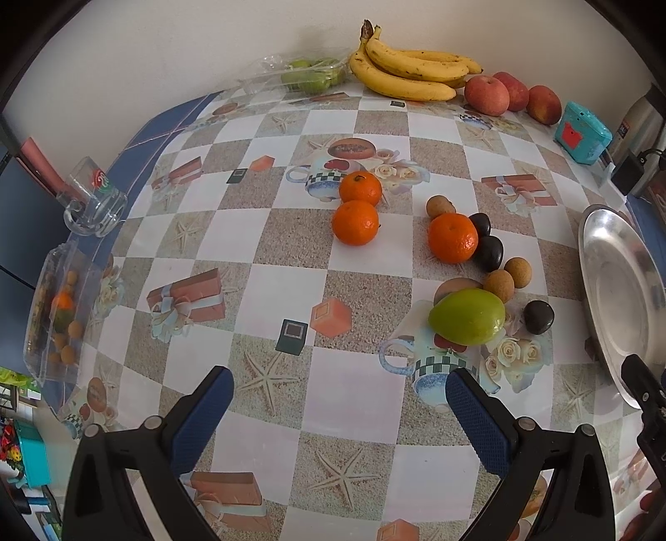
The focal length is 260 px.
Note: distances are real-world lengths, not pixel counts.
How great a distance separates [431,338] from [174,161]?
1.366 feet

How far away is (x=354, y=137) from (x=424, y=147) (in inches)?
3.30

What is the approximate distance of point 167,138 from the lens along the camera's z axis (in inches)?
13.80

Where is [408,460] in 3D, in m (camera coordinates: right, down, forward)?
(0.050, 0.117, 0.146)

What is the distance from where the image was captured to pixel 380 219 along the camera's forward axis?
0.219m

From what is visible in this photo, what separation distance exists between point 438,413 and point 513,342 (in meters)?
0.083

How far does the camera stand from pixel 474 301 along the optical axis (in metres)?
0.149

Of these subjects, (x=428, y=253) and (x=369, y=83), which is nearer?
(x=428, y=253)

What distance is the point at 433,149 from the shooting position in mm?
247

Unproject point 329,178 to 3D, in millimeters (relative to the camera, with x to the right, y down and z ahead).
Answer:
(-8, -118, 245)

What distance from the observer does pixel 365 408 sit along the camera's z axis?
16.4 cm

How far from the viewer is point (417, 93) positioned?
0.278 m

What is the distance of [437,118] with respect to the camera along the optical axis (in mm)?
271

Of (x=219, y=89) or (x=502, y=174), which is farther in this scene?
(x=219, y=89)

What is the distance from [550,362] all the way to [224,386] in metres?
0.236

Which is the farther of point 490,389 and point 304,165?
point 304,165

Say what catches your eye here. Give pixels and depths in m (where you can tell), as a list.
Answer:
- green guava (468, 316): 0.147 m
- glass mug (94, 200)

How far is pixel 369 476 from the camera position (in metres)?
0.145
